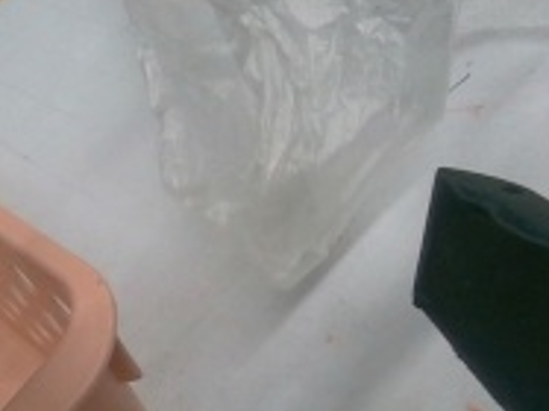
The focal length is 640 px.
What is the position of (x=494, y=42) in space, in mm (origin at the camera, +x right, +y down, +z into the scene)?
(81, -61, 266)

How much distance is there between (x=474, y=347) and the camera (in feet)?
0.33

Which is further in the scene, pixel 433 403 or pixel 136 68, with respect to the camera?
pixel 136 68

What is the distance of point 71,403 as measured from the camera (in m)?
0.09

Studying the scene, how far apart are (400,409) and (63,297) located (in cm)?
9.8

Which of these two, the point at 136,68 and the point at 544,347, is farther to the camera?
the point at 136,68

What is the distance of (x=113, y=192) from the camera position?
249 mm

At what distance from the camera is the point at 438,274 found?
0.356 feet

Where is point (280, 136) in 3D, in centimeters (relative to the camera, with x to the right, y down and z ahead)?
(0.1, -2.6, 25.3)

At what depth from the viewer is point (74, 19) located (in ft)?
1.16

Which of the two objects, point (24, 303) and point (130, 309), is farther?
point (130, 309)

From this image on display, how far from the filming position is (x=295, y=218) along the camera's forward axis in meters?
0.22

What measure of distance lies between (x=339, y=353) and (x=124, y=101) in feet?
0.53

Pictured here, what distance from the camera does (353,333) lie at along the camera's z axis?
190mm

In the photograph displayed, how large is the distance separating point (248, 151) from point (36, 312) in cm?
12.2

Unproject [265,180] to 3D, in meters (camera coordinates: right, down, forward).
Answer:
(-0.004, -0.009, 0.238)

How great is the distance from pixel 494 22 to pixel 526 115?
0.06 m

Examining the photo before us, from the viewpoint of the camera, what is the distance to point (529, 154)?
0.23m

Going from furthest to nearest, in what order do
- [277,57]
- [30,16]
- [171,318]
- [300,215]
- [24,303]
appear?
[30,16], [277,57], [300,215], [171,318], [24,303]

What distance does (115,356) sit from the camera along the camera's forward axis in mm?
115

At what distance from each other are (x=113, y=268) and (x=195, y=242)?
3.1 cm

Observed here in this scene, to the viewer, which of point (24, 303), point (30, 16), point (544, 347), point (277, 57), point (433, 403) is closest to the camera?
point (544, 347)
